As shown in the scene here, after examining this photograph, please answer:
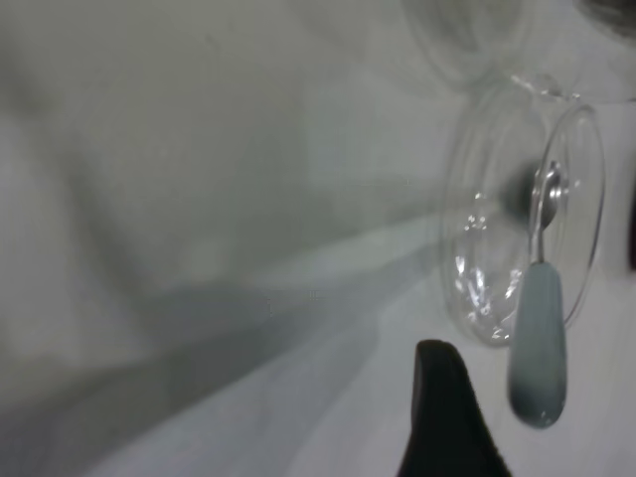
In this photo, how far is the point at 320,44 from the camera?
0.442ft

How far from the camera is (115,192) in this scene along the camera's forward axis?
9.8 cm

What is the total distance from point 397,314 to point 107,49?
111mm

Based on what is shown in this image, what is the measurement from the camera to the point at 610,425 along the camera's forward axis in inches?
17.06

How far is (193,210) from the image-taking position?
11.1cm

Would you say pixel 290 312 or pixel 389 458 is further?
pixel 389 458

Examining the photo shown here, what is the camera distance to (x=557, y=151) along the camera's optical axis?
26.5 cm

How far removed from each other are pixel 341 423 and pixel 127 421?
6.7cm

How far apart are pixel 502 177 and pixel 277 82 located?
12.4 cm

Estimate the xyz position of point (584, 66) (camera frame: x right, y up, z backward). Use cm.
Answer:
(11.9, 8.2, -28.1)

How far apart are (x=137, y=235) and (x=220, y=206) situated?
0.019m

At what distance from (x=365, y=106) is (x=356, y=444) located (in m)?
0.090

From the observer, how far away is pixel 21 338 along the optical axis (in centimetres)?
8.9

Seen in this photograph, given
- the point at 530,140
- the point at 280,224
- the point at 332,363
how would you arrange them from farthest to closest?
the point at 530,140, the point at 332,363, the point at 280,224

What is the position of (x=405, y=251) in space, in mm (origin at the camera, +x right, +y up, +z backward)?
(24, -2, -176)

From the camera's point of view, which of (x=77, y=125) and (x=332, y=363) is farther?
(x=332, y=363)

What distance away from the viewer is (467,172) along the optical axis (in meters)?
0.202

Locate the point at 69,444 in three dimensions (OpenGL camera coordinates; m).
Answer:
(-0.041, -0.032, -0.098)

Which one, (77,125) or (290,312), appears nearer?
(77,125)

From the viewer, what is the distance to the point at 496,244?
22.8cm

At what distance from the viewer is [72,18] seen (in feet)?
0.292

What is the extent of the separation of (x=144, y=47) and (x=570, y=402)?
31.5 centimetres

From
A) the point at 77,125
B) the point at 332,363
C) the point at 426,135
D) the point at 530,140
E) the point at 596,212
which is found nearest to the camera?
the point at 77,125
